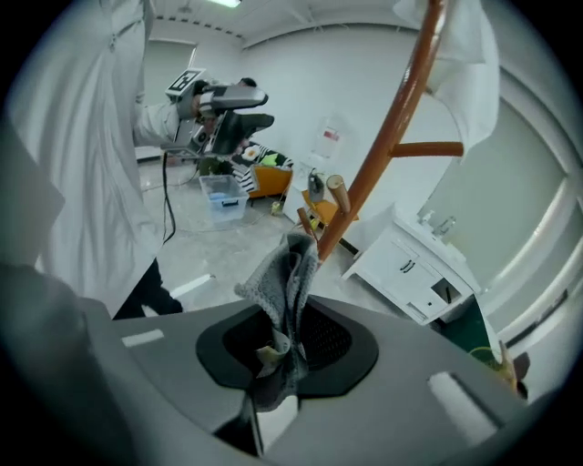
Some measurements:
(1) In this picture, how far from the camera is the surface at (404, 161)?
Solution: Somewhere near 100.0 centimeters.
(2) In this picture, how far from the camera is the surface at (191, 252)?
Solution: Somewhere near 100.1 centimeters.
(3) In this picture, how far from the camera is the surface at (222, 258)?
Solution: Somewhere near 107.2 centimeters.
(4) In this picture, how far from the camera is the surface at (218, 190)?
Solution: Somewhere near 162.8 centimeters.
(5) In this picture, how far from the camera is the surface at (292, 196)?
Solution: Somewhere near 169.2 centimeters.
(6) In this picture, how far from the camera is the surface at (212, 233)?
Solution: Somewhere near 123.1 centimeters.
